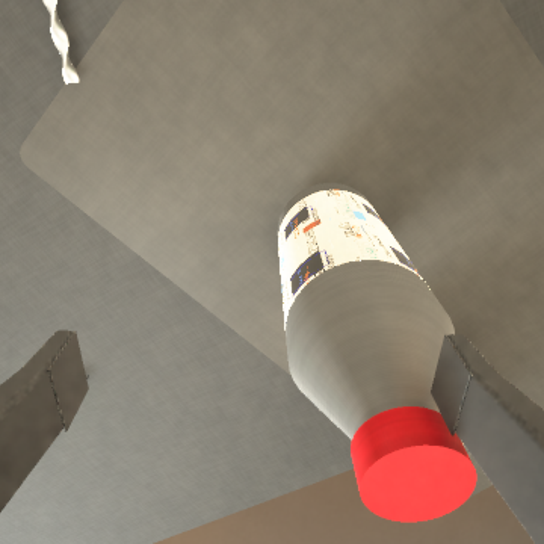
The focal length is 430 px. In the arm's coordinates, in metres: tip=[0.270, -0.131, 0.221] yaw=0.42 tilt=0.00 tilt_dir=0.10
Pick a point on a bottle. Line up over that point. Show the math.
Bottle: at (370, 351)
Going straight down, the gripper lands at: (261, 192)
Offset right in the image ≈ 0.034 m
Offset up in the image ≈ -0.005 m
Image right, in the arm's axes = (cos(yaw), sin(yaw)) = (cos(0.42), sin(0.42)) = (0.913, 0.408)
Image up, in the arm's axes = (-sin(yaw), cos(yaw)) = (-0.408, 0.913)
Move = offset right × image right + offset up × image up = 0.034 × (0.913, 0.408) + (-0.005) × (-0.408, 0.913) = (0.033, 0.009) m
New position = tip + move = (0.270, -0.131) + (0.033, 0.009) = (0.303, -0.122) m
Distance to move = √(0.033² + 0.009²) = 0.034 m
Lined up to begin with (within 0.02 m)? 0.034 ≥ 0.02, so no
